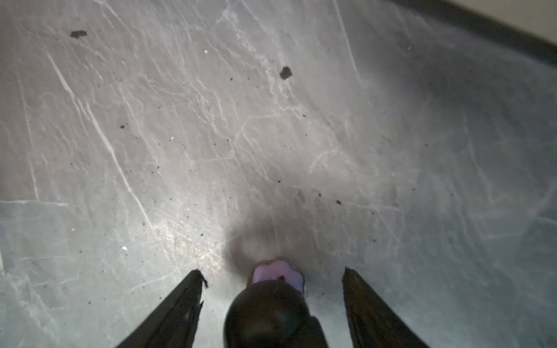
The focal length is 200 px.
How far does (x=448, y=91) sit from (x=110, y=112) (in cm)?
19.7

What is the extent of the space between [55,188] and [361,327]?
0.186 m

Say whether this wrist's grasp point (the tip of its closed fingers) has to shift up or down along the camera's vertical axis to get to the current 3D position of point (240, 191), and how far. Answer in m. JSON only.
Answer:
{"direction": "up", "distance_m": 0.038}

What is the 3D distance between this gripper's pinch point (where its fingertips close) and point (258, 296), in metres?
0.014

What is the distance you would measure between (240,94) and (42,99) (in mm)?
129

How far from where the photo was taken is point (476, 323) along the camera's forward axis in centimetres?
10.5

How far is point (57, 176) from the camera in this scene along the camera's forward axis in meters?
0.124

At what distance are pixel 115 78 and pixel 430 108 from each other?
0.607 ft

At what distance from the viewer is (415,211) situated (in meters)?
0.107

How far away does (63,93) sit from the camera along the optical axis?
0.404 ft

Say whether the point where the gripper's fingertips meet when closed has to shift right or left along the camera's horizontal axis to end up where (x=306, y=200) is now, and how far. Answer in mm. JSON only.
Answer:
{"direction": "right", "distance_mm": 20}

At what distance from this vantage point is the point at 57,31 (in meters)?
0.123

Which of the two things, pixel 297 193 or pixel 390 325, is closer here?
pixel 390 325

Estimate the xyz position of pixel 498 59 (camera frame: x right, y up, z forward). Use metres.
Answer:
(0.120, 0.054, 0.104)

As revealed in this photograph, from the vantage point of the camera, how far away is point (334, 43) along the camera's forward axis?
0.362ft

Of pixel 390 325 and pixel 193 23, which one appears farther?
pixel 193 23

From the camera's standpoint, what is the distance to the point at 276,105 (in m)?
0.113

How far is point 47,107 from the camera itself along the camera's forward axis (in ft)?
0.407

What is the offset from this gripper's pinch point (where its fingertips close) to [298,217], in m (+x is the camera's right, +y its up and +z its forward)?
(0.016, 0.024, 0.018)

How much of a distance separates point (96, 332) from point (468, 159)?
23.9cm

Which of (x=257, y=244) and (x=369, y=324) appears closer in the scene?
(x=369, y=324)

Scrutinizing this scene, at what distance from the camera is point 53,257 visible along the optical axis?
0.409ft

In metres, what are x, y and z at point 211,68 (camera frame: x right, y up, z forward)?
(-0.036, 0.055, 0.116)

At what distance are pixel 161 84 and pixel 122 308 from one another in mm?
132

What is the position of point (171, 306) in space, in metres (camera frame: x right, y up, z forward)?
(-0.036, -0.046, 0.070)
